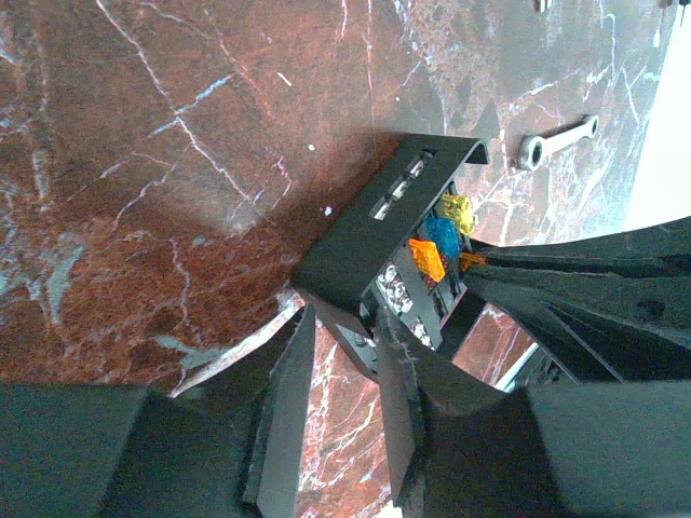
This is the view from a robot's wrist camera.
Is the surface at (102, 83) less than 5 cm from the camera? -> No
What's the depth to the surface at (541, 377)? -> 42.1 cm
Which would the camera see as farther away: the surface at (343, 440) or the surface at (187, 137)? -> The surface at (343, 440)
For this image, determine the depth of the surface at (108, 308). -> 10.8 cm
